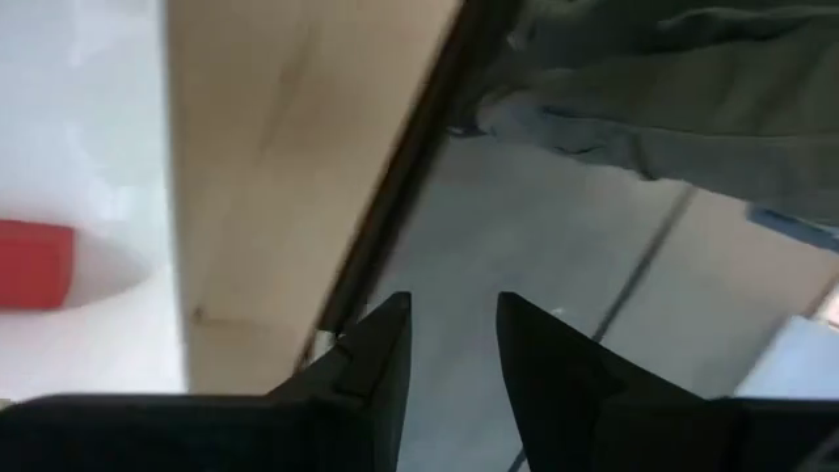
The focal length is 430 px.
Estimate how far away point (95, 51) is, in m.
0.125
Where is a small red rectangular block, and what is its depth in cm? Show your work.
Location: (36, 244)
Edges: (37, 223), (37, 308)
Apparent span = 308 - 223 = 85 px
Real span ≈ 2.8 cm
Depth = focal length × real span / apparent span = 430 × 2.8 / 85 = 14.2 cm
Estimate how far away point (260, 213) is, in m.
0.171
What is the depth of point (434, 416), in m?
1.371
